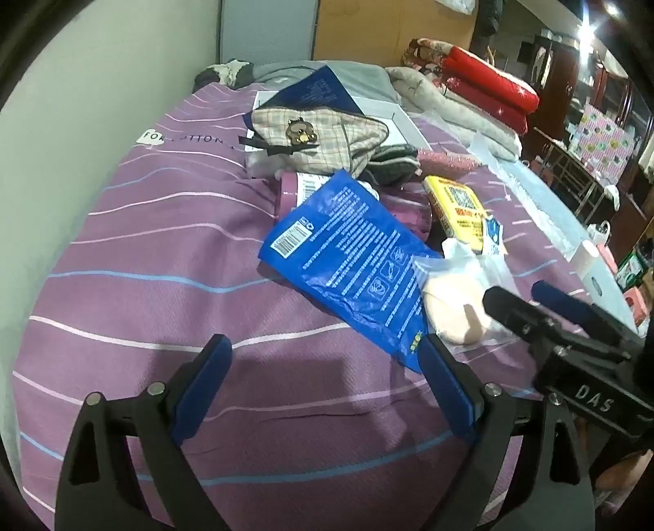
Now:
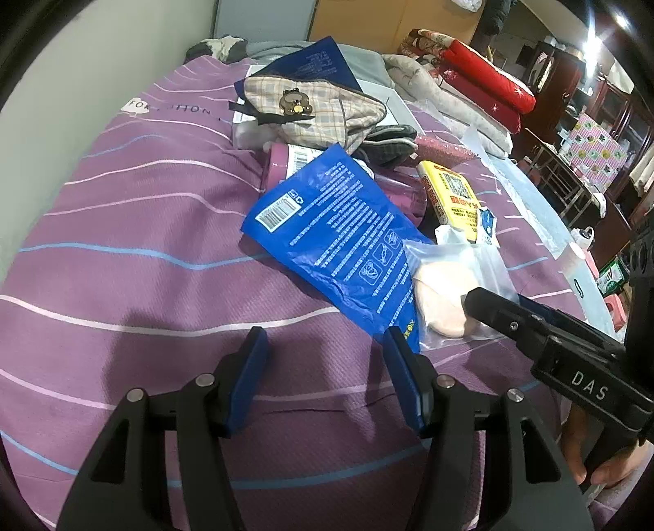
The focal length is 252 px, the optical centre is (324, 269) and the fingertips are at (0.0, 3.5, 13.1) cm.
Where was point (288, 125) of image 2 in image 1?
[295, 155]
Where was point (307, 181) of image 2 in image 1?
[316, 207]
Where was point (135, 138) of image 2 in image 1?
[153, 171]
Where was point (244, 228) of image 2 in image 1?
[261, 254]
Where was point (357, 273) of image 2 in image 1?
[365, 290]
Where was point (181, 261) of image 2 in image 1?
[204, 285]
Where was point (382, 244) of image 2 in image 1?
[389, 262]
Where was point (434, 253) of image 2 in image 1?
[440, 266]
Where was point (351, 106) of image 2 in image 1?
[354, 130]
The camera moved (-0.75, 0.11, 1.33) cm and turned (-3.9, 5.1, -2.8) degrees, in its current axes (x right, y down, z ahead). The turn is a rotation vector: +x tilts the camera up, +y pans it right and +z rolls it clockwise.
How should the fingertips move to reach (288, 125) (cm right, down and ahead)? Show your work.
Match in image 1: (295, 155)
Lens distortion: too large to triangulate
Estimated depth ≈ 16.0 cm
Right of the camera ≈ -2.6 cm
Down from the camera ≈ -10.4 cm
Offset = (right, down, depth) − fingertips = (-2.6, -10.4, 16.0) − (0.0, 3.5, 13.1) = (-2.6, -13.9, 2.9) cm
Between the fingers? no
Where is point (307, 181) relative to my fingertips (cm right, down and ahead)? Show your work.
Match in image 1: (316, 207)
Lens distortion: small
With the camera's turn undone = (316, 207) rotated by (3.9, -5.1, 2.8) degrees = (297, 187)
Disparity in x = 297 − 307 = -10 px
Pixels from centre = 297 − 324 = -27 px
Depth = (focal length × move right − pixels from centre × move ahead) ÷ disparity = (252 × (-0.75) − (-27) × 1.33) ÷ (-10) = (-189 − (-35.91)) ÷ (-10) = -153.09 ÷ (-10) = 15.3 cm
Right of the camera ≈ -1.1 cm
Down from the camera ≈ -5.6 cm
Offset = (right, down, depth) − fingertips = (-1.1, -5.6, 15.3) − (0.0, 3.5, 13.1) = (-1.1, -9.1, 2.2) cm
Between the fingers? no
